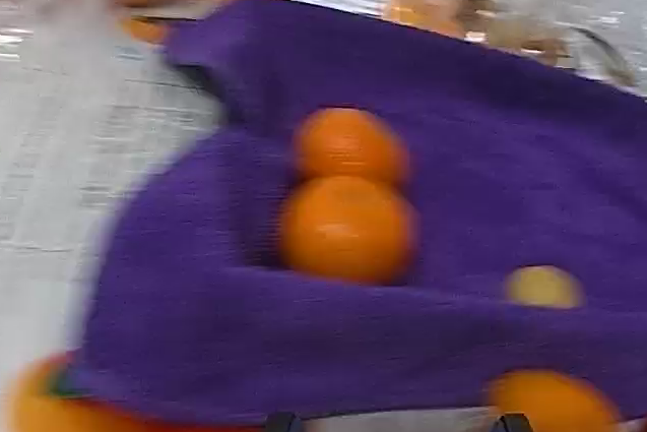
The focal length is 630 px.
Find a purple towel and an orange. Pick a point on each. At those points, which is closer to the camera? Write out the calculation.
Purple towel: at (534, 165), depth ~ 32.0 cm
Orange: at (347, 229), depth ~ 18.9 cm
Compare the depths: 18.9 < 32.0
Closer to the camera: orange
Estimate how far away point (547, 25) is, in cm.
39.4
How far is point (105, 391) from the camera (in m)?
0.136
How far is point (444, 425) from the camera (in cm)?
18.5
